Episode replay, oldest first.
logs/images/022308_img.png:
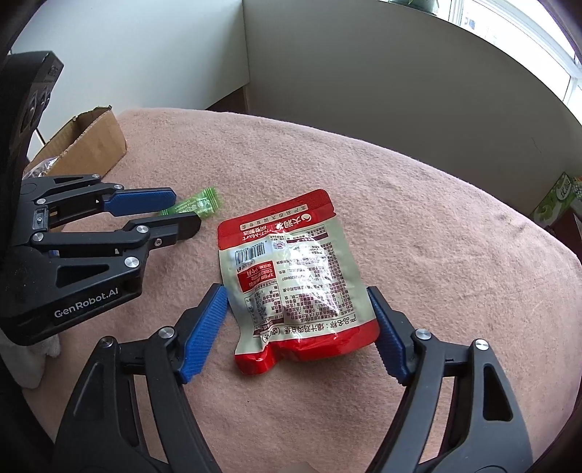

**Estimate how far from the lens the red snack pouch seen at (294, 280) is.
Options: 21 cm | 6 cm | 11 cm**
11 cm

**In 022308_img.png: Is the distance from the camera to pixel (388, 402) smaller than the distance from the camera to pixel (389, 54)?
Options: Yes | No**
Yes

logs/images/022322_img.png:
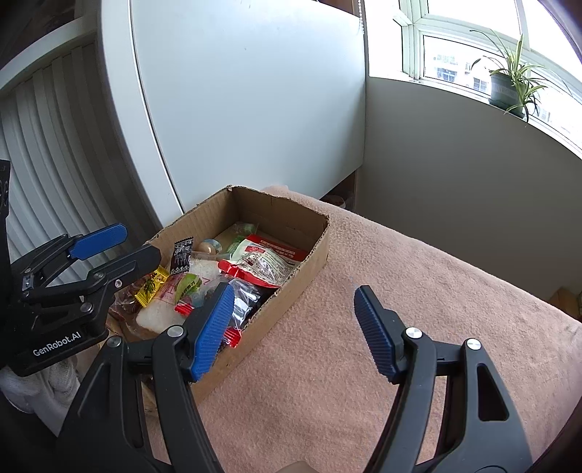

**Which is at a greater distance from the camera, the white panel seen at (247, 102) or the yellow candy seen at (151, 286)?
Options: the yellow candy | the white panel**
the white panel

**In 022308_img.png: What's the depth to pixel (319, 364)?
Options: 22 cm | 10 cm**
10 cm

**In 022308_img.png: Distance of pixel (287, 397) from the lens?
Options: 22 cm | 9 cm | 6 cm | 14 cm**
9 cm

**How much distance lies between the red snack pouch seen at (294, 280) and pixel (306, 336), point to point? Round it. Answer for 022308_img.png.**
3 cm

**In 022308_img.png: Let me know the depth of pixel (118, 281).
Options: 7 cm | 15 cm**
7 cm

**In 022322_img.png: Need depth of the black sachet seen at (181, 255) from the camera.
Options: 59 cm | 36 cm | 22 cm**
22 cm

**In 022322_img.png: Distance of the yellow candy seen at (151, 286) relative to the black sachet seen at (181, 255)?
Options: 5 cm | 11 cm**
5 cm

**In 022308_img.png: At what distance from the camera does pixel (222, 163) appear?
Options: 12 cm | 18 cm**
18 cm

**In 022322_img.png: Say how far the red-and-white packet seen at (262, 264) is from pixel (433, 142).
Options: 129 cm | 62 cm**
62 cm

